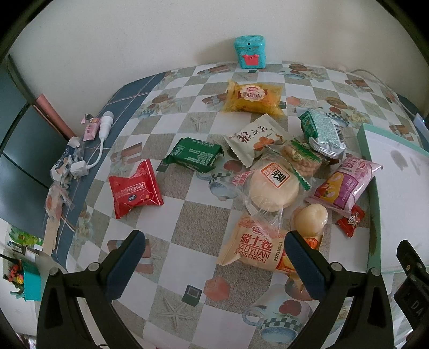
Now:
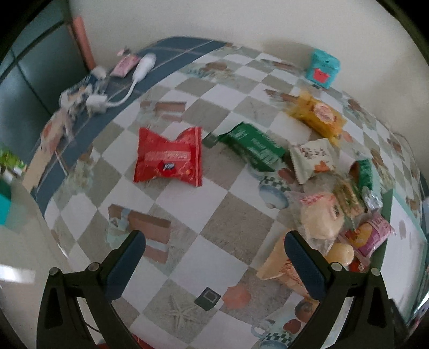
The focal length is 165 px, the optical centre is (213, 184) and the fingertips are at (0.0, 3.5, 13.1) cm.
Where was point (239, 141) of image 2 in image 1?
[178, 157]
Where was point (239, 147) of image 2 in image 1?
[181, 161]
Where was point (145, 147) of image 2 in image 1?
[114, 190]
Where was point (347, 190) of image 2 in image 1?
[286, 151]
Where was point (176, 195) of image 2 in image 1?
[148, 217]
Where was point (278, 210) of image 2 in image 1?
[232, 200]
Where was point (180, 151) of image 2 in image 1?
[137, 183]
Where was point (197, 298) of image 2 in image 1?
[183, 297]
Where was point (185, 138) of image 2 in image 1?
[139, 171]
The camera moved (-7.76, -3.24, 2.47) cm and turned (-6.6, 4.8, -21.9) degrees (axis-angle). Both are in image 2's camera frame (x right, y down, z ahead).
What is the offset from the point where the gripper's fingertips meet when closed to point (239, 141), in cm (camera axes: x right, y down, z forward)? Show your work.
Same point in image 1: (178, 157)
Lens distortion: small
With the camera's turn undone = (178, 157) rotated by (6.6, -4.8, 21.9) degrees = (179, 122)
Shift in x = 179 - 239 = -60 px
Pixels from centre = 179 - 213 = -34 px
Depth = (focal length × move right - pixels from centre × move ahead) / shift = (165 × (-7.76) - (-34) × 2.47) / (-60) = (-1280.4 - (-83.98)) / (-60) = -1196.42 / (-60) = 19.9 cm
Right of the camera = (x - centre x) × depth / focal length = (239 - 213) × 19.9 / 165 = 3.1 cm
Down from the camera = (y - centre y) × depth / focal length = (141 - 184) × 19.9 / 165 = -5.2 cm
Offset = (right, down, depth) - fingertips = (3.1, -5.2, 19.9) - (0.0, 3.5, 13.1) = (3.1, -8.7, 6.8) cm
Between the fingers? no
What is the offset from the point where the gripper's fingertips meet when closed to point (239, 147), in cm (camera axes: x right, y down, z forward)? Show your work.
Same point in image 1: (181, 161)
Lens distortion: small
With the camera's turn undone = (181, 161) rotated by (6.6, -4.8, 21.9) degrees = (181, 128)
Shift in x = 181 - 239 = -58 px
Pixels from centre = 181 - 213 = -32 px
Depth = (focal length × move right - pixels from centre × move ahead) / shift = (165 × (-7.76) - (-32) × 2.47) / (-58) = (-1280.4 - (-79.04)) / (-58) = -1201.36 / (-58) = 20.7 cm
Right of the camera ≈ 3.3 cm
Down from the camera ≈ -4.8 cm
Offset = (right, down, depth) - fingertips = (3.3, -4.8, 20.7) - (0.0, 3.5, 13.1) = (3.3, -8.3, 7.6) cm
Between the fingers? no
